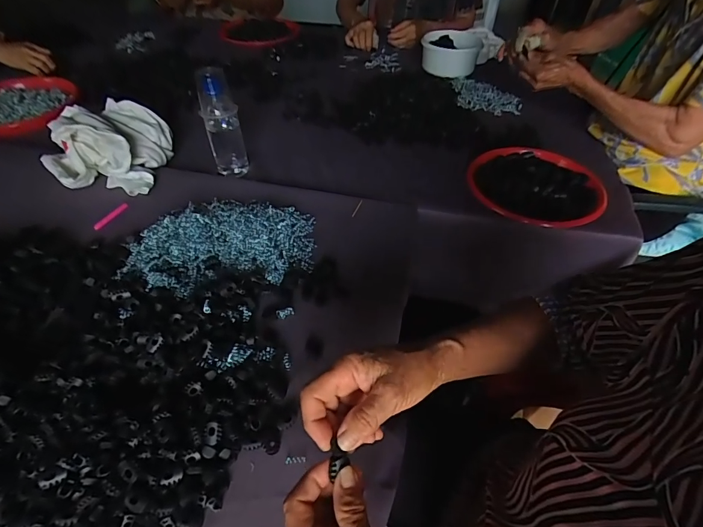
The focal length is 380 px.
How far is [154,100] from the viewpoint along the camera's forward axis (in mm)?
908

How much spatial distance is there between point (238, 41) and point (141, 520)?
3.875 feet

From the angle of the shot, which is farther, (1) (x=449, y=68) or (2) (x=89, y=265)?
(1) (x=449, y=68)

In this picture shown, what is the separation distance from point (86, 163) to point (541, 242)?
81.5cm

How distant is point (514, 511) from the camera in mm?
288

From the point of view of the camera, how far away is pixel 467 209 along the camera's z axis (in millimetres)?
661

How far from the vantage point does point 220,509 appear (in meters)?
0.345

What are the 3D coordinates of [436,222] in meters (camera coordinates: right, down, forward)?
(0.151, -0.074, 0.677)

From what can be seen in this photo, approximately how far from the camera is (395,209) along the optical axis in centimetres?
66.7

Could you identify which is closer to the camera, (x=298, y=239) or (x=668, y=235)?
(x=298, y=239)

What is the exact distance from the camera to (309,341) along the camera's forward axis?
464 mm

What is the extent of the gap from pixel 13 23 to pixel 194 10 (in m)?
0.568

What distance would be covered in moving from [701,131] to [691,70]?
4.17 inches

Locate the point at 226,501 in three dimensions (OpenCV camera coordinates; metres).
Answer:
(-0.116, 0.220, 0.351)

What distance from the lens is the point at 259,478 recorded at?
0.366m

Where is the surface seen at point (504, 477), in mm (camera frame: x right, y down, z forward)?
(132, 186, 329)

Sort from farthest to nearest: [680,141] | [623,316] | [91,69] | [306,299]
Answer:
[91,69] > [680,141] > [306,299] > [623,316]

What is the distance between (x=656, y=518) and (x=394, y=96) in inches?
36.36

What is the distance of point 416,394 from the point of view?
29.3 cm

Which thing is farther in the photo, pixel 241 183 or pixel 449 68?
pixel 449 68

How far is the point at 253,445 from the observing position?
380mm

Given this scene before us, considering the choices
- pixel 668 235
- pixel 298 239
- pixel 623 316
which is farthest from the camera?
pixel 668 235

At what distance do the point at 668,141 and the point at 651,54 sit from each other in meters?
0.215
